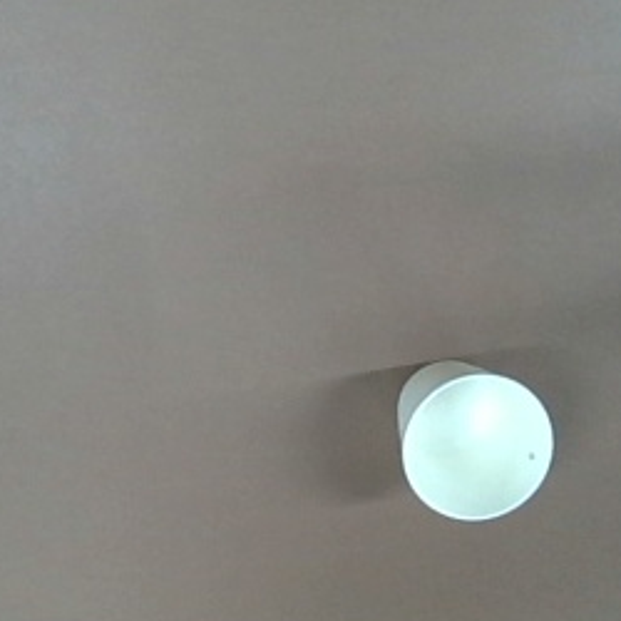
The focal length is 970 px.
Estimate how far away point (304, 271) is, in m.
0.56
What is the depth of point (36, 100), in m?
0.53
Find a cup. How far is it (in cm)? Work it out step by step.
Location: (473, 428)
Edge pixels: (475, 368), (475, 520)
Apparent size = 520 − 368 = 152 px
True size ≈ 8.0 cm
Distance from the camera = focal length × true size / apparent size = 970 × 8.0 / 152 = 51.1 cm
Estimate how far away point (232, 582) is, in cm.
59.0
